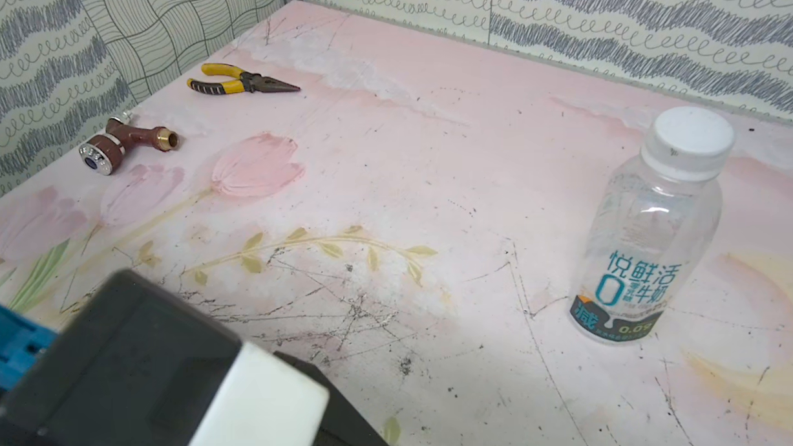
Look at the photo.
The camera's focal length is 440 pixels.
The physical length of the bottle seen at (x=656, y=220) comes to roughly 157 millimetres.
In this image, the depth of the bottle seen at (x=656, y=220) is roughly 250 millimetres.
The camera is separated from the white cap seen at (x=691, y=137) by 228 millimetres.
